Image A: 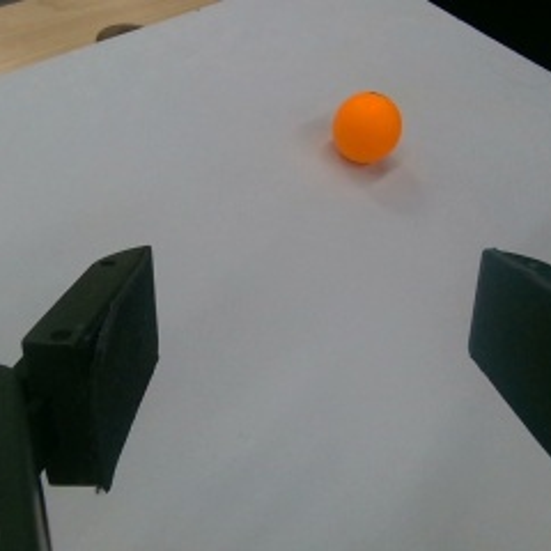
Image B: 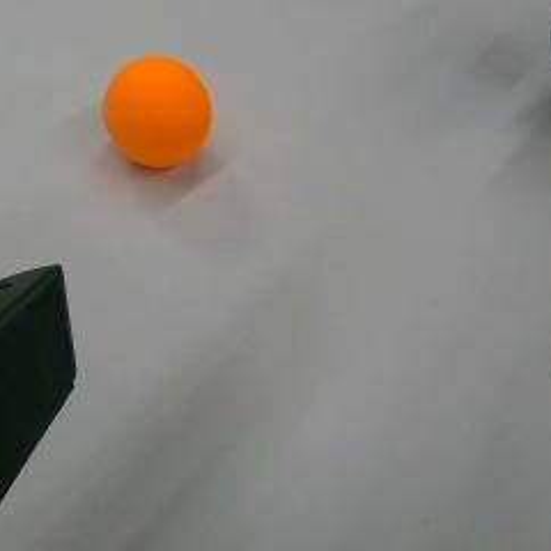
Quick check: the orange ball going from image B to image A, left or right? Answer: Right.
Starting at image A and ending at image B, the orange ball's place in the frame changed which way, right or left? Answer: Left.
